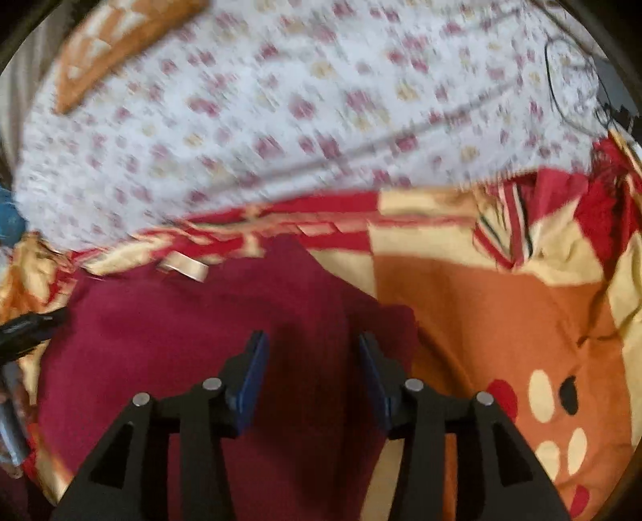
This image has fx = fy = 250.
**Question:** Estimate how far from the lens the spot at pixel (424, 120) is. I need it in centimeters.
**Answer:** 21.0 centimeters

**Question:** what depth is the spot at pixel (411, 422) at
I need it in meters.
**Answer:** 0.062 meters

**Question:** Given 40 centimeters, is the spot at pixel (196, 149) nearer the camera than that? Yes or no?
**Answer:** Yes

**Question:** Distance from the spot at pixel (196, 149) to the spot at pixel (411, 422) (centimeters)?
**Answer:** 32.5 centimeters

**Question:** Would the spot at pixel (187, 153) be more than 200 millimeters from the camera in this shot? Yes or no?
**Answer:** Yes

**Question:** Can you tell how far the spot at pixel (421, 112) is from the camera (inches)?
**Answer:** 8.1 inches

